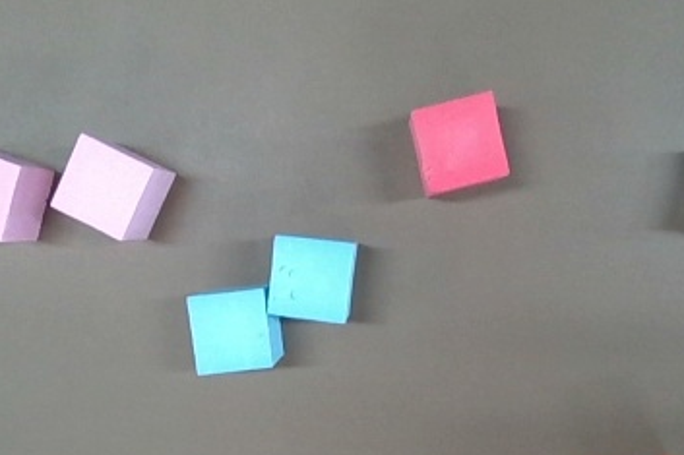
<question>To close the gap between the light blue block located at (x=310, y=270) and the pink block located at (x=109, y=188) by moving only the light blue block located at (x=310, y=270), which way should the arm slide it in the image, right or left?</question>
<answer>Left</answer>
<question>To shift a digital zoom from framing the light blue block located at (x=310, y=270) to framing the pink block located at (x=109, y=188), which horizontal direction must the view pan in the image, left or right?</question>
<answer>Left</answer>
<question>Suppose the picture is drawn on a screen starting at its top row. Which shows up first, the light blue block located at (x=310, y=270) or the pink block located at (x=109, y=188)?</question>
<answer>The pink block</answer>
